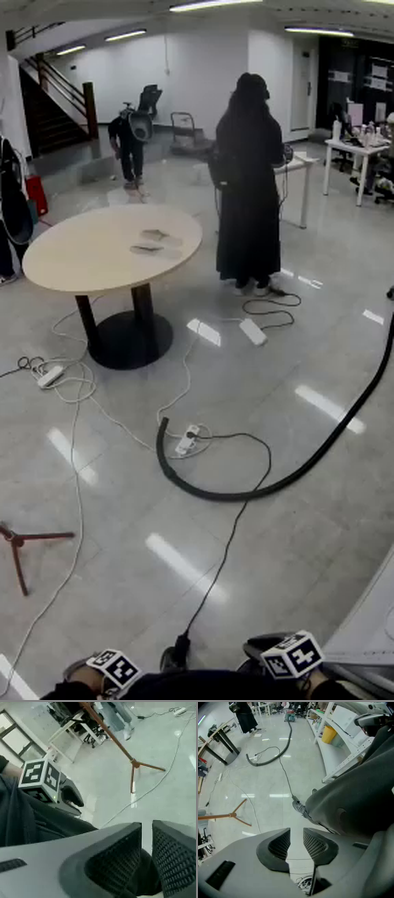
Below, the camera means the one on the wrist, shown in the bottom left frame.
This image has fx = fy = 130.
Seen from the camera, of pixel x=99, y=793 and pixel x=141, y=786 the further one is pixel x=99, y=793.
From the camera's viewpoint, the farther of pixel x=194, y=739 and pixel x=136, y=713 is pixel x=136, y=713.
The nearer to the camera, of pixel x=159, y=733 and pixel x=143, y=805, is pixel x=143, y=805.
